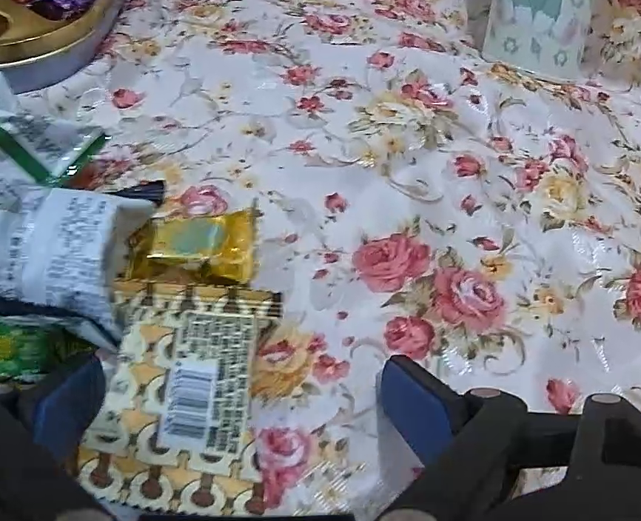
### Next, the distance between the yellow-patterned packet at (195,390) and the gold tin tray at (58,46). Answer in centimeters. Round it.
around 18 cm

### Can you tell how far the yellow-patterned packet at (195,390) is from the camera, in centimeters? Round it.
around 14 cm

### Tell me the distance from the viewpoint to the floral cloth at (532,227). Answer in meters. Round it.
around 0.22 m

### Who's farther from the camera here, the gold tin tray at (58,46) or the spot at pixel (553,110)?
the spot at pixel (553,110)

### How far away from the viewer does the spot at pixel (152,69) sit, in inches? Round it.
around 10 in

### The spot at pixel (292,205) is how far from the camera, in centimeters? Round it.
around 21 cm

